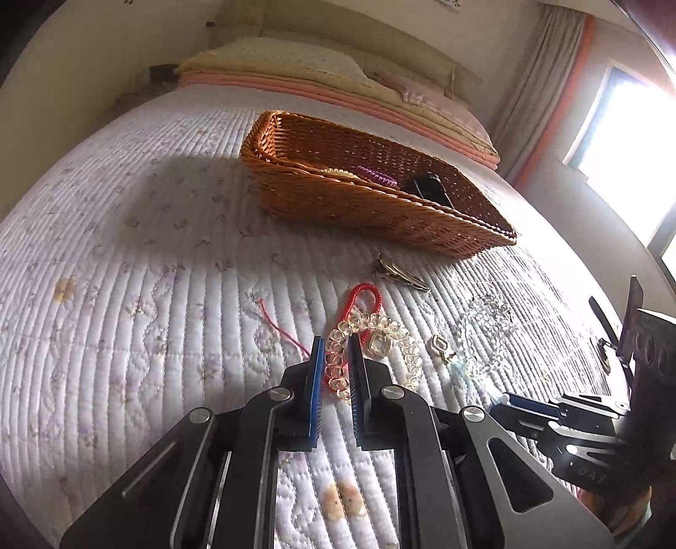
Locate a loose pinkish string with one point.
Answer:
(279, 329)

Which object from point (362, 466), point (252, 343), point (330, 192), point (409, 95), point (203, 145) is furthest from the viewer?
point (409, 95)

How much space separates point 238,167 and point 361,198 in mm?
172

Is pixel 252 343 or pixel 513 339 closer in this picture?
pixel 252 343

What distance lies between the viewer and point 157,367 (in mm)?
105

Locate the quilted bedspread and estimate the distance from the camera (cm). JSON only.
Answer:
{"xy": [147, 295], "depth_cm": 12.8}

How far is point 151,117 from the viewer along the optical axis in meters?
0.33

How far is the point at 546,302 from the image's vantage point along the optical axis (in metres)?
0.31

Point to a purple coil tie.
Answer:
(376, 173)

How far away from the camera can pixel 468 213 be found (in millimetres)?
306

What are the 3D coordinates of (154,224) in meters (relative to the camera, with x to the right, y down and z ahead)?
(-0.146, -0.043, 0.166)

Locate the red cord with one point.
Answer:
[368,295]

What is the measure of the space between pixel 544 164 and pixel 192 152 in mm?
2207

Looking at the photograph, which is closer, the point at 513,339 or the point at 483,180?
the point at 513,339

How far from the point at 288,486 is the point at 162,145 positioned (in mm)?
388

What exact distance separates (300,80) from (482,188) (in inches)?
32.03

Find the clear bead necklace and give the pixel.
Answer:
[486, 333]

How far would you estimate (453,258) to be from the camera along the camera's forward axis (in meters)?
0.28

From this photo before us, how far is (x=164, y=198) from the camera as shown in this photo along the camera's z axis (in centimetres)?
19.0

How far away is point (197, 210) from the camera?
194mm

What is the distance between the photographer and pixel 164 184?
204mm

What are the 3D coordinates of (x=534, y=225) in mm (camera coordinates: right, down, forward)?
(674, -185, 690)

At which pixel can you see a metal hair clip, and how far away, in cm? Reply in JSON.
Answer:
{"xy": [401, 273], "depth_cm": 21.0}
